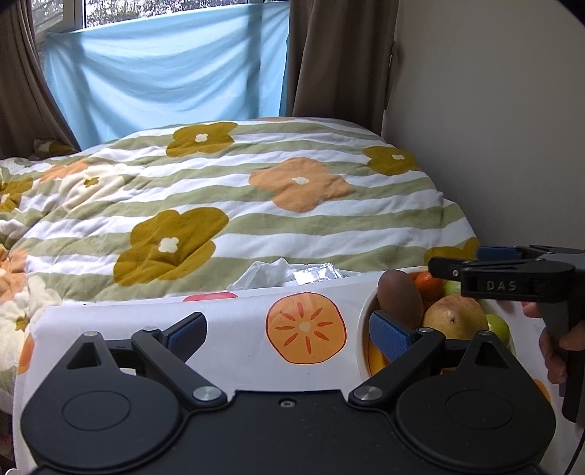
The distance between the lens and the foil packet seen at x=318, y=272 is 0.49 metres.
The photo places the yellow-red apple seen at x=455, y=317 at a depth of 0.20 metres.
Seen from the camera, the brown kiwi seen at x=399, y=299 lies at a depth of 0.24 metres.
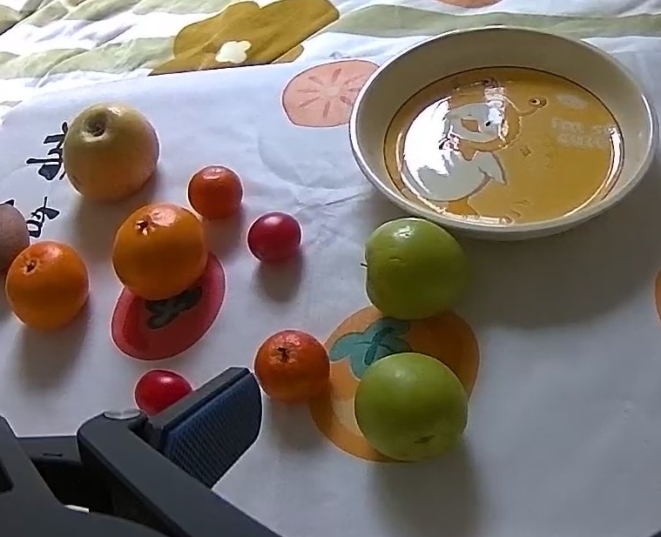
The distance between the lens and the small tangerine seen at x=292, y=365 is 0.33 metres.
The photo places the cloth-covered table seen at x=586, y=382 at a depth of 0.32 metres.
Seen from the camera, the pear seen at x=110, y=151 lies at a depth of 0.44 metres.
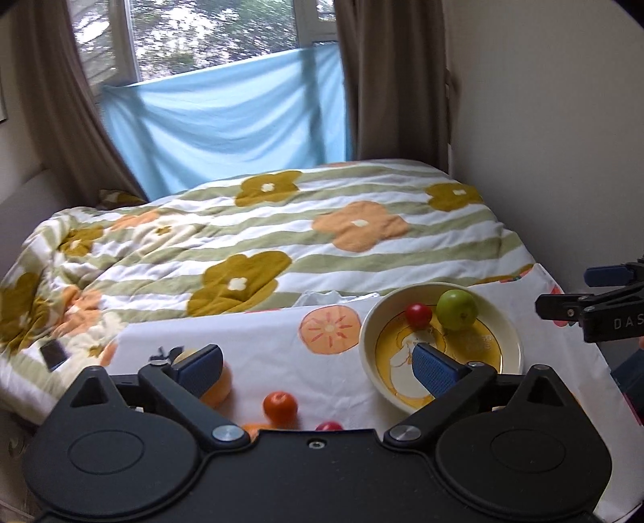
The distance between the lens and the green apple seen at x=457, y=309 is 0.33 metres.
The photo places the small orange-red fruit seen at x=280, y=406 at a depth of 0.29 metres.
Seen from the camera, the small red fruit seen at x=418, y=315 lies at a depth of 0.36 metres.
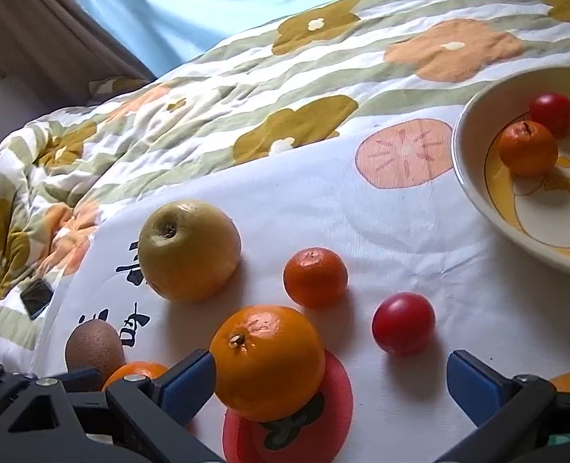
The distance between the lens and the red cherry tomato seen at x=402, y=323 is 0.19 metres.
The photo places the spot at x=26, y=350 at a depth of 0.68 metres.
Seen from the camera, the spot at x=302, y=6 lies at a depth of 1.40 metres.
